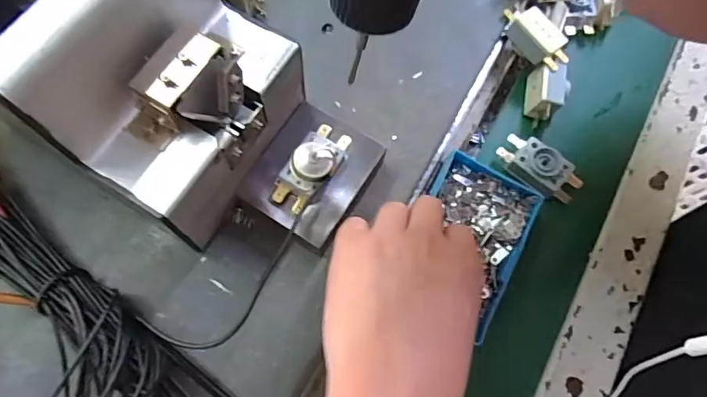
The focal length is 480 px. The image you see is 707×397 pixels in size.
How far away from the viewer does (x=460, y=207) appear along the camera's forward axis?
13.80 inches

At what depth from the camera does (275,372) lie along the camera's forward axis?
0.29 m

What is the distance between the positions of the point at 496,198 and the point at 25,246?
0.31 meters

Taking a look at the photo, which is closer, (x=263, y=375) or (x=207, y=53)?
(x=207, y=53)

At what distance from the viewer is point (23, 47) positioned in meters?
0.19

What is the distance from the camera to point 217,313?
300 mm

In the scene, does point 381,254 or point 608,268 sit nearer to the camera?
point 381,254

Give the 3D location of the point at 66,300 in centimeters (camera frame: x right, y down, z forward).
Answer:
(-16.9, 6.0, 27.3)

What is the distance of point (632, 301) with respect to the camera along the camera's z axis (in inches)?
13.76

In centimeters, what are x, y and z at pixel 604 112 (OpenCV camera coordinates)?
(19.7, -6.9, 39.9)

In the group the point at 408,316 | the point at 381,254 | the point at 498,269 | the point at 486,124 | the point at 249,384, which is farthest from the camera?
the point at 486,124

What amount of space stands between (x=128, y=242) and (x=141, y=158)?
90 mm

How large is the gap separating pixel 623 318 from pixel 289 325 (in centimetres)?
22.4

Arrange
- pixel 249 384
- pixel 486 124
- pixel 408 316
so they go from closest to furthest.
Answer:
pixel 408 316 < pixel 249 384 < pixel 486 124

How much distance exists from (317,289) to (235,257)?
0.06m

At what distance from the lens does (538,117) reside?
1.272 feet

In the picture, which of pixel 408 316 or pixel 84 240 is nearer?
pixel 408 316

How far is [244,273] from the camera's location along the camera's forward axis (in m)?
0.31

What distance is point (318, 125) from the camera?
1.044ft

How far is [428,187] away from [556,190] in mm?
92

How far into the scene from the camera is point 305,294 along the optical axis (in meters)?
0.30

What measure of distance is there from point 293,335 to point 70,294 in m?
0.14

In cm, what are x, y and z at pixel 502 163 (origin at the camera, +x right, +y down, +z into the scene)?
(11.1, -2.7, 37.4)
